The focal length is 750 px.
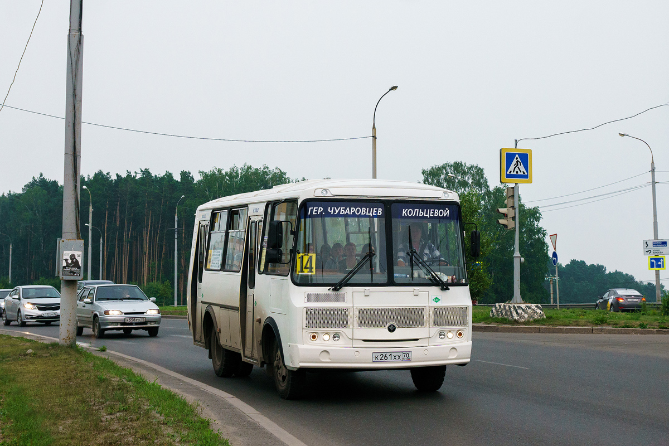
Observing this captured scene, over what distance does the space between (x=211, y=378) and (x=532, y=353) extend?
6.67 meters

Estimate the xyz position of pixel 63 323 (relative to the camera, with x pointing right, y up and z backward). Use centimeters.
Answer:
(-532, -197, -1473)

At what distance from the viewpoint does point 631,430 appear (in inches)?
297

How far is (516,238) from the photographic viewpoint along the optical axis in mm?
21547

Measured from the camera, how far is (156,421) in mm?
7219

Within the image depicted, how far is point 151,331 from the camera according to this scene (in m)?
21.9

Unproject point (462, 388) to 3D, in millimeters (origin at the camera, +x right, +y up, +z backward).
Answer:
(1796, -2329, -10516)

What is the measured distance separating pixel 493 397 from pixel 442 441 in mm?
2859

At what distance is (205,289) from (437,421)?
5944mm

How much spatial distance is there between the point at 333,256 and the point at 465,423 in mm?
2554

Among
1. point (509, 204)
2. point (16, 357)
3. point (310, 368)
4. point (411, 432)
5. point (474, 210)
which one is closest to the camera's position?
point (411, 432)

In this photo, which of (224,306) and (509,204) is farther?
(509,204)

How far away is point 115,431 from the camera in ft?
22.2

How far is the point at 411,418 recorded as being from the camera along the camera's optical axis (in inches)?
325

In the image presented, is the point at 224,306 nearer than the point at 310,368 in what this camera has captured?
No

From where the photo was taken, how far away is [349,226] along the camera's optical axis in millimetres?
9344

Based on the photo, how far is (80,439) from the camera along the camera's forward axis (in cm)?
642

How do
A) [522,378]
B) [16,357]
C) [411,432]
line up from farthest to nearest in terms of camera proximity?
[16,357]
[522,378]
[411,432]

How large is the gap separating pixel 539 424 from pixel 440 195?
331 cm

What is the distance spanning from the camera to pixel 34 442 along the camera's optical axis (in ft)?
20.4

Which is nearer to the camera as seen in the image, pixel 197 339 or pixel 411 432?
pixel 411 432

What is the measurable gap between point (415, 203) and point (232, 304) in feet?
11.2

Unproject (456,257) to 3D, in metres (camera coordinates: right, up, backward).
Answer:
(1.60, -0.45, -9.80)
